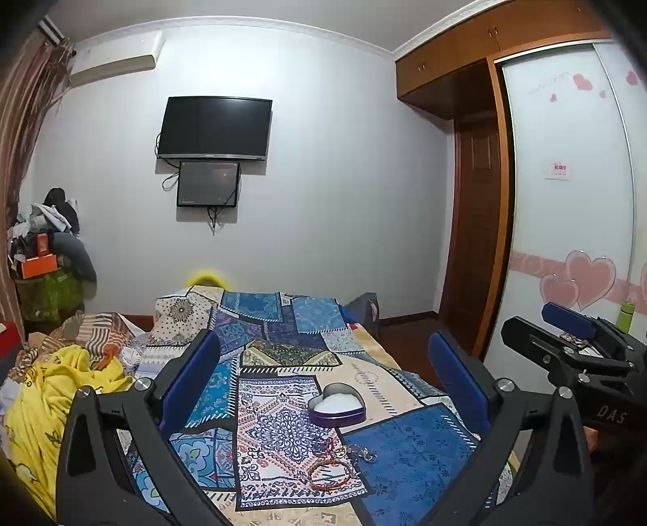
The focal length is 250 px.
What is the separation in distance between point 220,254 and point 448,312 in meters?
2.050

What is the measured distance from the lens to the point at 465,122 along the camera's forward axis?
1827 millimetres

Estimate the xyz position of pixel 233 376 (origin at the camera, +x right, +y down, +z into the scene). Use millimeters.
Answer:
(-196, 248, 471)

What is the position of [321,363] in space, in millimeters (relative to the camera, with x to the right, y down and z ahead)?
(-6, 249, 568)

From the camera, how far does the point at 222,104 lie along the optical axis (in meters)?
1.287

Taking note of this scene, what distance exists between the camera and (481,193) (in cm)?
177.3

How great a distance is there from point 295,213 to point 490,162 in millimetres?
1683

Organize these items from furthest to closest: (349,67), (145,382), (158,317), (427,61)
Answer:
(349,67), (427,61), (158,317), (145,382)

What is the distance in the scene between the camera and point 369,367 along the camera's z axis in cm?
55.4

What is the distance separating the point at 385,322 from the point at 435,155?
1632mm

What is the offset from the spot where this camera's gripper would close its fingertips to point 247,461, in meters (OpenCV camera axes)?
(-0.104, 0.238, 0.116)

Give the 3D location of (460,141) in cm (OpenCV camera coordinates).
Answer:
(131.5, -114.7, 193.1)

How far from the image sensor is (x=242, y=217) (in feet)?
5.116

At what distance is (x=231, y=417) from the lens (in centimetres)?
33.8

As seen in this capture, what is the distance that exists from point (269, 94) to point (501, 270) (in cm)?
183.0

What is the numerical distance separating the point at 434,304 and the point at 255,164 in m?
2.090

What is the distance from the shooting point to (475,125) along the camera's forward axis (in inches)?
67.77

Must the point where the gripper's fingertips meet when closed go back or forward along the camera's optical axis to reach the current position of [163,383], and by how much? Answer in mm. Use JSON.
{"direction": "back", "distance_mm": 63}

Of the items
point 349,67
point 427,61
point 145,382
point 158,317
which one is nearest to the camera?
point 145,382

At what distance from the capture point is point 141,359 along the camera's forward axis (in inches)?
21.86

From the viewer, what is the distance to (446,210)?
218.1cm

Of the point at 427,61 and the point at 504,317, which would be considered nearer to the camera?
the point at 504,317

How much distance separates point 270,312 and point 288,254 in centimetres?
76.3

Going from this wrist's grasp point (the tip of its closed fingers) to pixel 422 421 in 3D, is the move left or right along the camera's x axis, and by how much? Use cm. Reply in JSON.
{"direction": "right", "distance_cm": 16.8}

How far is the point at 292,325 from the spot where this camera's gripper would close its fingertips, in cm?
84.4

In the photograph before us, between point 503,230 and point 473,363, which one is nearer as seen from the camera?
point 473,363

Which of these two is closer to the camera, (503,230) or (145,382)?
(145,382)
